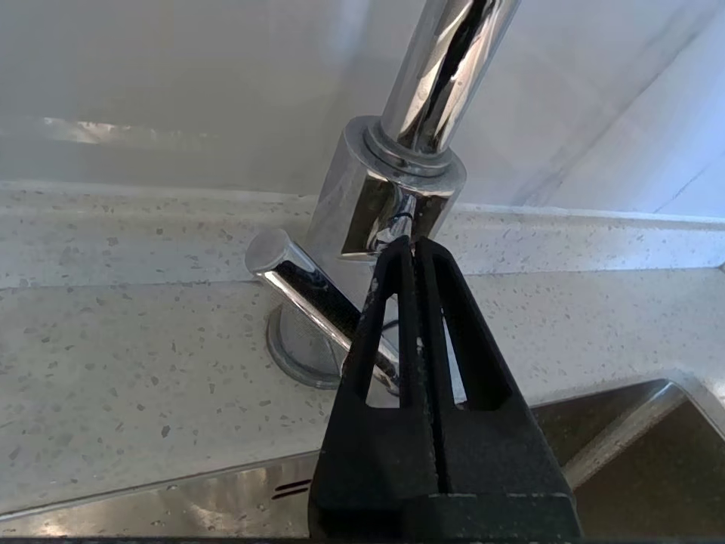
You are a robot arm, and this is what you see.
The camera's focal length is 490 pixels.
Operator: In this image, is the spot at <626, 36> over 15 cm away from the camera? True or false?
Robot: true
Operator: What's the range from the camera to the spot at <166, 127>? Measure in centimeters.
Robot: 22.2 cm
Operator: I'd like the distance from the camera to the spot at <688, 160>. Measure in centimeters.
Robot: 39.9 cm
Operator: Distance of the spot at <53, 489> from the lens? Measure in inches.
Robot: 7.2 in
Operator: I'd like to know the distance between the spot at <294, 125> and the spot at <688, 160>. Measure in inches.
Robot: 13.4 in
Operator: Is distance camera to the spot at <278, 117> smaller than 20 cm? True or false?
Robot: false
